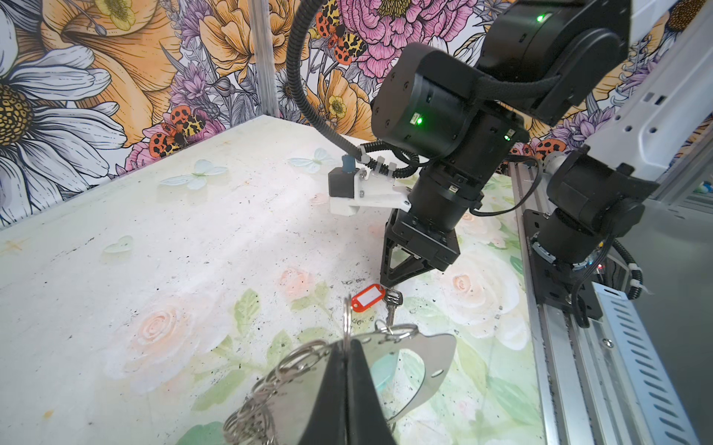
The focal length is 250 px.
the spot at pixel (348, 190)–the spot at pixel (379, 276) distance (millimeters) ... 131
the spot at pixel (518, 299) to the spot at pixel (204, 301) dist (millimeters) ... 395
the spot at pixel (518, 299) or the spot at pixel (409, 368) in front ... spot at pixel (409, 368)
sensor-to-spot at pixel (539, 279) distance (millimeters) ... 341
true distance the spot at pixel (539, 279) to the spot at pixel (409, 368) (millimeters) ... 226
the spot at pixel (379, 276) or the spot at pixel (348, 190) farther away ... spot at pixel (379, 276)
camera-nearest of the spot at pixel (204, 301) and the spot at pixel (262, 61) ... spot at pixel (204, 301)
